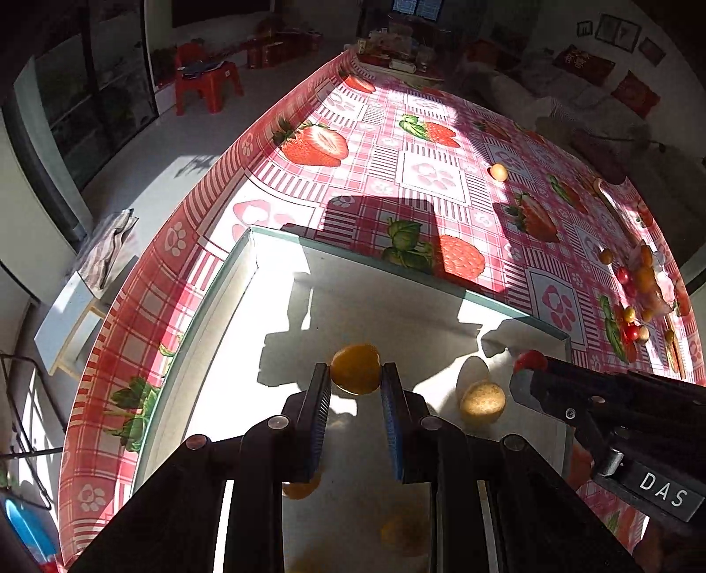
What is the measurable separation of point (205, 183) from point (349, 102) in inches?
11.06

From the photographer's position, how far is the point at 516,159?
32.0cm

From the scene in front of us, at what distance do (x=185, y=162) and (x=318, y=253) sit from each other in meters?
1.369

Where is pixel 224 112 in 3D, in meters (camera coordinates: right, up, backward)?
(-0.853, 1.231, -1.300)

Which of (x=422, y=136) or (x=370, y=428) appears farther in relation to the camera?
(x=422, y=136)

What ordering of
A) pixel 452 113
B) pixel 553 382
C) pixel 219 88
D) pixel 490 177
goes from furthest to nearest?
pixel 219 88 → pixel 452 113 → pixel 490 177 → pixel 553 382

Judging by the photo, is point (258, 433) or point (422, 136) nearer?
point (258, 433)

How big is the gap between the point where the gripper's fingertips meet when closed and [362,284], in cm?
4.8

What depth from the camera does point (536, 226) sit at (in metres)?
0.242

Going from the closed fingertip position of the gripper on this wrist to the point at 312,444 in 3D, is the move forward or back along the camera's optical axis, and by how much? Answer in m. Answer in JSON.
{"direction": "back", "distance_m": 0.057}

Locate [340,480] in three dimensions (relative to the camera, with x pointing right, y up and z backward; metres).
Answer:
(-0.007, -0.087, -0.112)

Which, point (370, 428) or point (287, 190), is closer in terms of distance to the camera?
point (370, 428)

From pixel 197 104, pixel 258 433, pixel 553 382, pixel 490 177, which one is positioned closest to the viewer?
pixel 258 433

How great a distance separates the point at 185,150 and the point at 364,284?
4.923ft

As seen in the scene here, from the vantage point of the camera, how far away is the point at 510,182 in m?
0.278

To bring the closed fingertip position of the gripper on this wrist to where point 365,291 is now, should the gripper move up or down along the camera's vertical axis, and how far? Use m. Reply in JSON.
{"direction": "up", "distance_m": 0.040}

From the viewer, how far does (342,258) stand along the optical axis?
0.448 ft

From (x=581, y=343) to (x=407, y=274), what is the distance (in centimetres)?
18.9

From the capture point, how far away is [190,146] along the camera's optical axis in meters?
1.081

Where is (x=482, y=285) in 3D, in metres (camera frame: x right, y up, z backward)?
(0.095, 0.012, -0.188)

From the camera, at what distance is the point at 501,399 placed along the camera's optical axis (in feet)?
0.402

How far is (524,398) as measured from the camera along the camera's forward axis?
4.21 inches

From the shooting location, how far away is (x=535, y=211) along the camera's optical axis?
25.6 cm

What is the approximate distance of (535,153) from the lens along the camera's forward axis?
367mm

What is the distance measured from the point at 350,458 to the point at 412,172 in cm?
24.5

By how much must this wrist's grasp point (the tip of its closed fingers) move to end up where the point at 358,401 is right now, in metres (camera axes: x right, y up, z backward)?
(0.002, -0.016, -0.002)

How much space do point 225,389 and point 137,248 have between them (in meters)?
1.014
